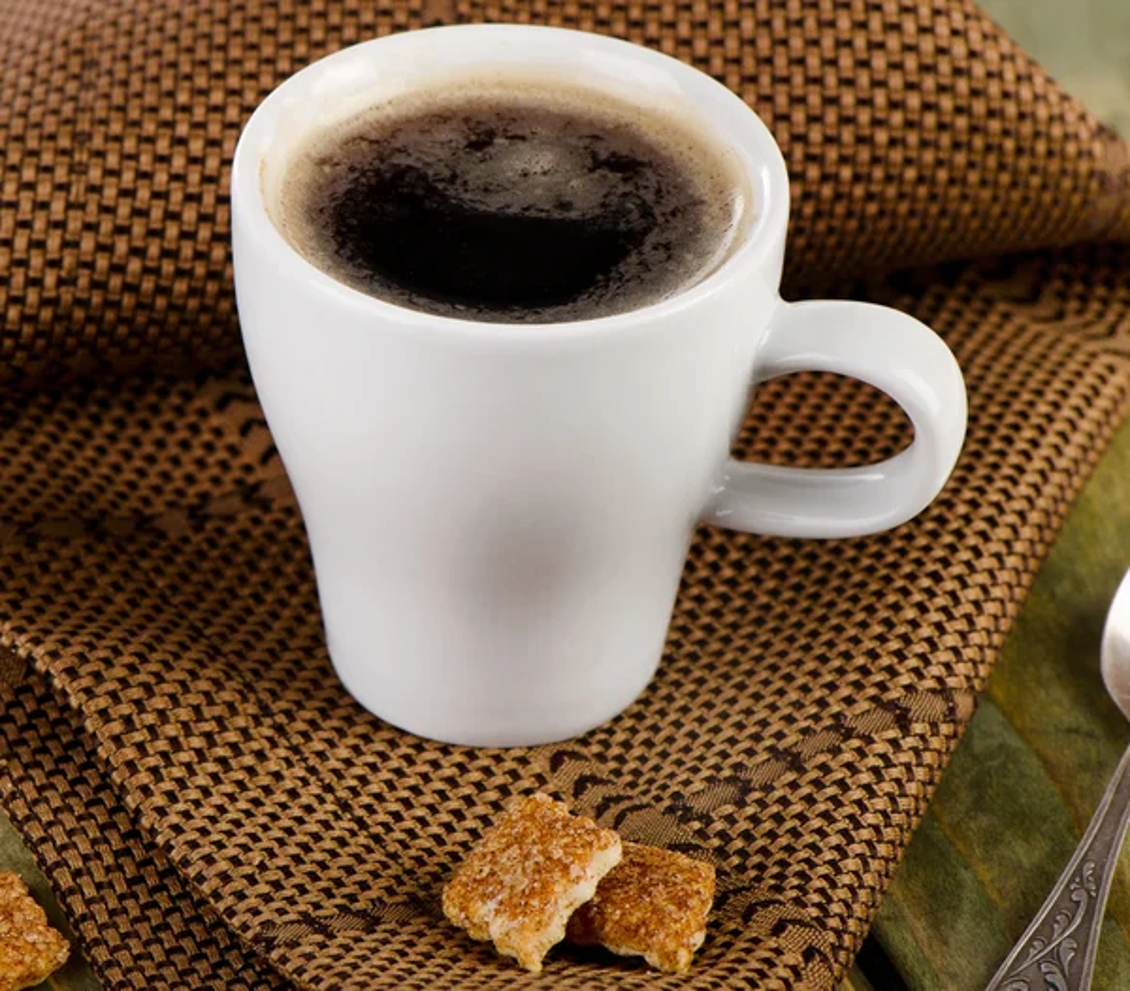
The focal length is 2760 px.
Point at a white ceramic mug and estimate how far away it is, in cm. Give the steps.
Pixel: (543, 421)
Opposite edges: (260, 398), (955, 454)
Span in pixels = sqrt((955 - 260)^2 + (454 - 398)^2) = 697 px
Real span: about 10.5 cm
Distance from the camera = focal length * real span / span in pixels = 2760 * 10.5 / 697 = 41.6 cm
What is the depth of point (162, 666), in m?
0.45
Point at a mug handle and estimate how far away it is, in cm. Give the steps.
Pixel: (861, 487)
Opposite edges: (782, 536), (918, 321)
Span in pixels = sqrt((918 - 782)^2 + (536 - 321)^2) = 254 px
Real span: about 3.9 cm
Distance from the camera = focal length * real span / span in pixels = 2760 * 3.9 / 254 = 42.4 cm
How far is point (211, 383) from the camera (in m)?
0.51
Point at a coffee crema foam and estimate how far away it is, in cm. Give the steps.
Pixel: (513, 204)
Opposite edges: (283, 196), (746, 208)
Span in pixels = sqrt((746 - 283)^2 + (208 - 196)^2) = 463 px
Real span: about 7.1 cm
Distance from the camera = focal length * real span / span in pixels = 2760 * 7.1 / 463 = 42.3 cm
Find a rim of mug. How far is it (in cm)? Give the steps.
Pixel: (737, 260)
Opposite edges: (232, 189), (786, 193)
Span in pixels = sqrt((786 - 232)^2 + (193 - 189)^2) = 554 px
Real span: about 8.2 cm
Distance from the camera = focal length * real span / span in pixels = 2760 * 8.2 / 554 = 40.9 cm
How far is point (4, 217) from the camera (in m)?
0.48
